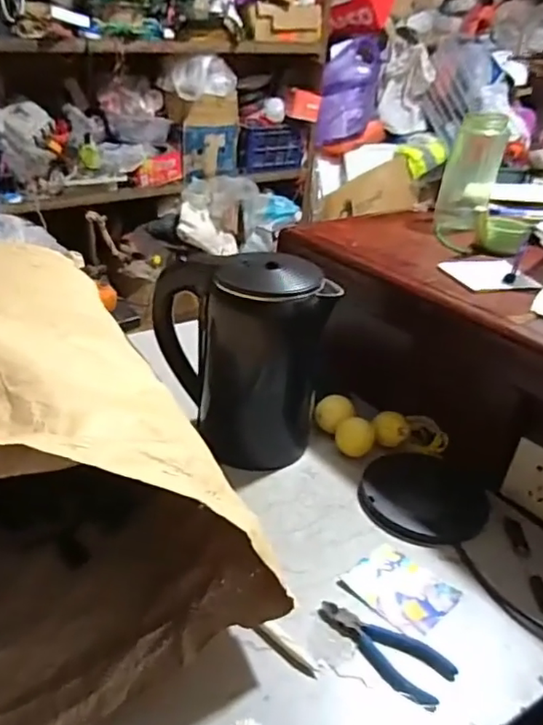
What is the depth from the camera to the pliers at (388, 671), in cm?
51.7
